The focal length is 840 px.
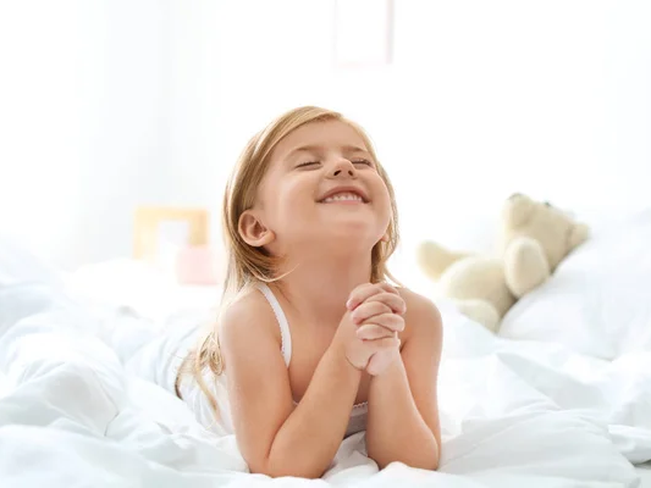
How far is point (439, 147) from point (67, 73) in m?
1.64

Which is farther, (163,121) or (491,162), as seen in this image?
(163,121)

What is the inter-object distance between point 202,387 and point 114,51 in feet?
9.15

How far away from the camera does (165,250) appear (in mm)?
3033

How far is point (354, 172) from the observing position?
3.37ft

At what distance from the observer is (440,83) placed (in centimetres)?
274

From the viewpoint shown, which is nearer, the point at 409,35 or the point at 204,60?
the point at 409,35

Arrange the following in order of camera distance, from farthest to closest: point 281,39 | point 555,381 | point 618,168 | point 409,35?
point 281,39 → point 409,35 → point 618,168 → point 555,381

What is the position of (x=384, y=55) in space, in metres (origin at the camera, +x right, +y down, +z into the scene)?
(0.20, -0.66, 2.91)

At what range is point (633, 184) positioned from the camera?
2212 mm

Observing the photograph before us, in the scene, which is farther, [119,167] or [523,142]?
[119,167]

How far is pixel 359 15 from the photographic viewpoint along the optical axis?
2.96 metres

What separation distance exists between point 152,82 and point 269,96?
695 mm

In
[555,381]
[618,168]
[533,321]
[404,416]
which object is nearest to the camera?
[404,416]

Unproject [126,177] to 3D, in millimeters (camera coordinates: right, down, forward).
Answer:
(-882, -295, 3721)

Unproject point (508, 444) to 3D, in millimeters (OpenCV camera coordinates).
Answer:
(202, 221, 918)

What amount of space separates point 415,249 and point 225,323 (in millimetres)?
1181

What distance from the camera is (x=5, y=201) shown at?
3.21 m

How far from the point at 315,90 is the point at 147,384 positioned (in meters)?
2.01

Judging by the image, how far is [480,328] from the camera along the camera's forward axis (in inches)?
61.7

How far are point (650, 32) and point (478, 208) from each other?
28.3 inches

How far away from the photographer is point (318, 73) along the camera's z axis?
319 centimetres

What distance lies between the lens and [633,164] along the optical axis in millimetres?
2212
